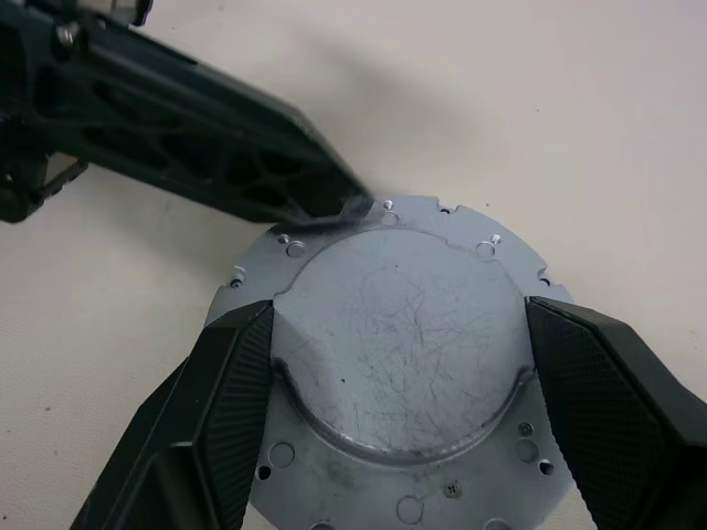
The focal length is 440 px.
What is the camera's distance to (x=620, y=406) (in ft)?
0.210

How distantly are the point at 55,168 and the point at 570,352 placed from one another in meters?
0.110

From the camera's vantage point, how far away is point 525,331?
95 mm

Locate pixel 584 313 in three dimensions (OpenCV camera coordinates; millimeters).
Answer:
(45, 9, 82)

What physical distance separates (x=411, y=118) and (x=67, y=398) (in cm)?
15.7

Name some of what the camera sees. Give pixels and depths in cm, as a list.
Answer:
- lid (402, 352): 9.3 cm

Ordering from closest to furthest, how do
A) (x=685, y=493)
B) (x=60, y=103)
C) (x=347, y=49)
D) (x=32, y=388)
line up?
1. (x=685, y=493)
2. (x=60, y=103)
3. (x=32, y=388)
4. (x=347, y=49)

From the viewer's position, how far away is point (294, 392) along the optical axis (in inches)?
3.52

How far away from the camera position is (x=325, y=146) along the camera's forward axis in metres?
0.094

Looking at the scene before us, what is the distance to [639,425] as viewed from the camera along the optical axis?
0.061 meters

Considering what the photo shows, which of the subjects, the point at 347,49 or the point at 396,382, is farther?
the point at 347,49

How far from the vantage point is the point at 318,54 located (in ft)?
0.643

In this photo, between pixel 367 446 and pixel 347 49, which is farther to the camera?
pixel 347 49

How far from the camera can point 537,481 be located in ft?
0.270

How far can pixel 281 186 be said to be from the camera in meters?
0.095

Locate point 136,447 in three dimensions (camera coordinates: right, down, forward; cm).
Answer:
(-2.8, 2.4, 5.7)

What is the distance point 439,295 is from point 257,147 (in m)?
0.051
